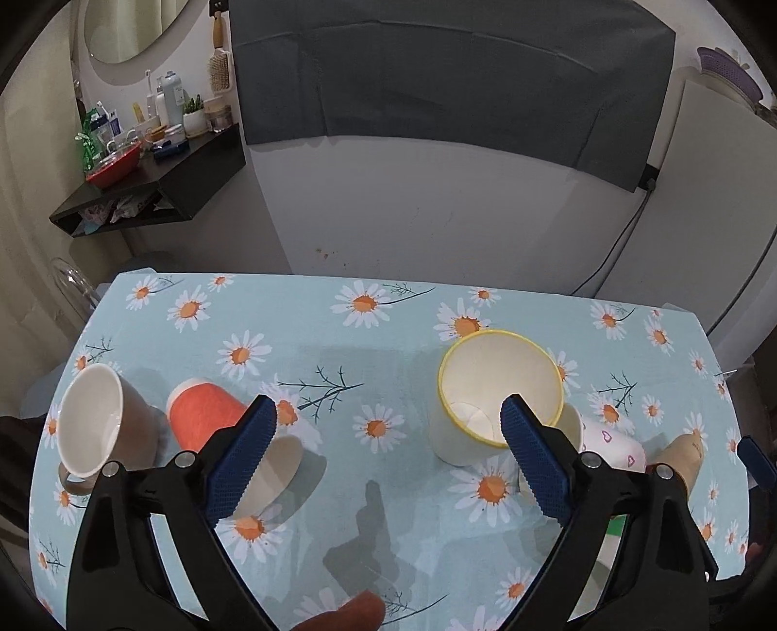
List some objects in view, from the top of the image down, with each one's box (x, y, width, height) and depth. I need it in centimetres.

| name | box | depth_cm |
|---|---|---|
| potted plant | [183, 94, 25, 44] | 54.3 |
| black wall shelf | [50, 124, 196, 112] | 50.2 |
| white yellow-rimmed container | [429, 329, 135, 137] | 18.7 |
| red and white cup | [166, 378, 137, 140] | 16.0 |
| white cup with hearts | [556, 403, 90, 69] | 14.5 |

